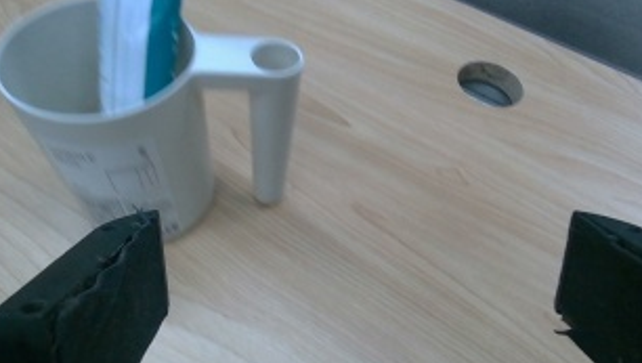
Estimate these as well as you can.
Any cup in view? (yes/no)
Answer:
yes
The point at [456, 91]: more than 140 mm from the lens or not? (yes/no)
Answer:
yes
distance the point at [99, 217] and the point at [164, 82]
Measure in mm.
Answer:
70 mm
